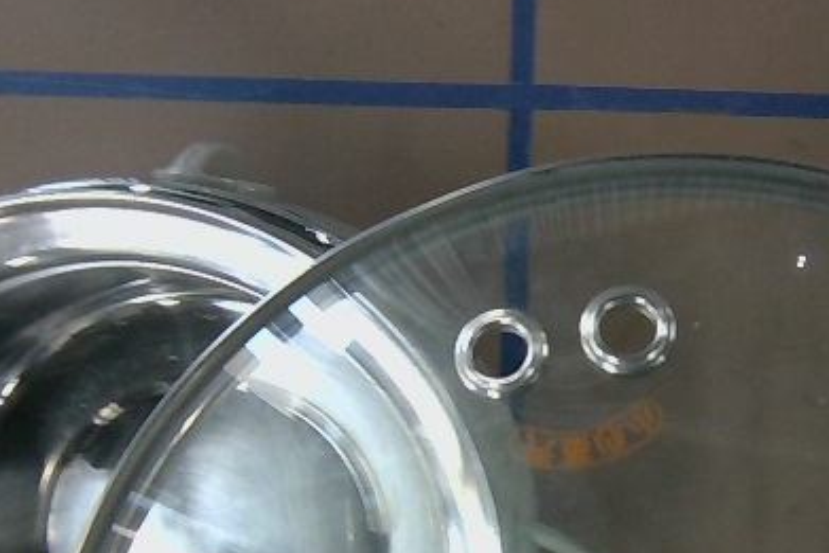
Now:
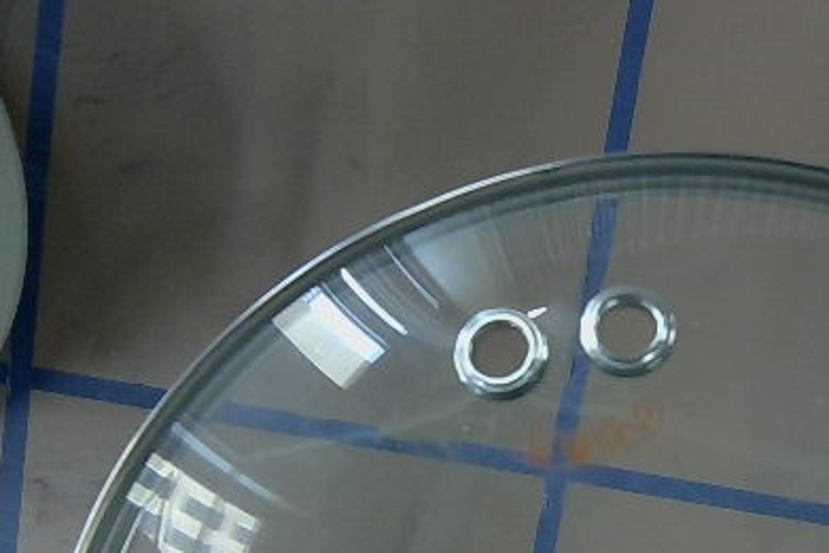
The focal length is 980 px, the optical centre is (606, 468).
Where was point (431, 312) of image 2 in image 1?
moved
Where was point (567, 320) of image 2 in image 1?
moved
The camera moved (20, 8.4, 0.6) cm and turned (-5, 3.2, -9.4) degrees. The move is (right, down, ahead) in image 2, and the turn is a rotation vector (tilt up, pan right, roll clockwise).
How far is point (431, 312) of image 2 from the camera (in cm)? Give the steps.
Match in image 1: it moved, so can't triangulate
Estimated depth: about 20.2 cm
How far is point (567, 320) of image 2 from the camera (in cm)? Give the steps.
Match in image 1: it moved, so can't triangulate
Estimated depth: about 23.1 cm
